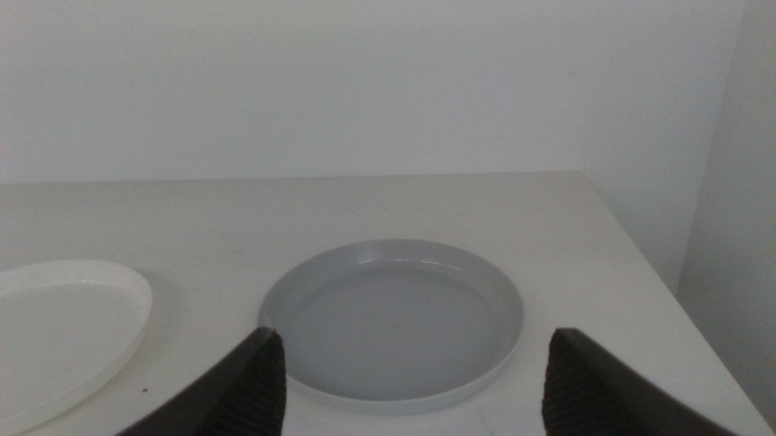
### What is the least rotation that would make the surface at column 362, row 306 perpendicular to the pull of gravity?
0 deg

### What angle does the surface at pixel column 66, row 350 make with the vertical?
89 deg

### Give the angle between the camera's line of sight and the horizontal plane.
26 deg

